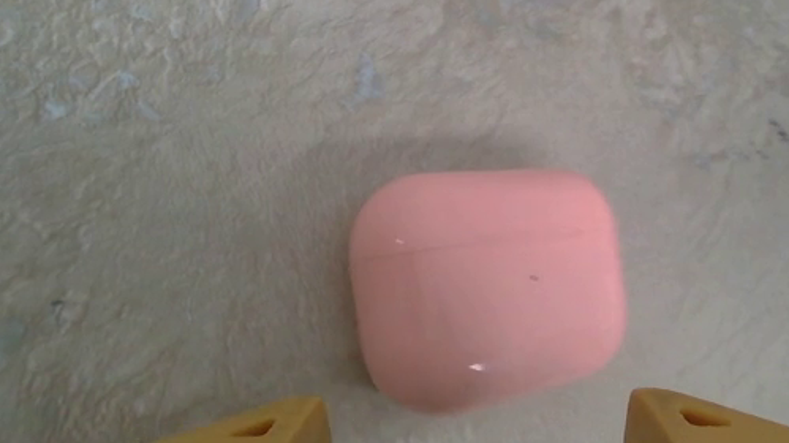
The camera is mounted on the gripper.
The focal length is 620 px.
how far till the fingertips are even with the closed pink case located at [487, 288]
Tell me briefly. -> Approx. 0.023 m.
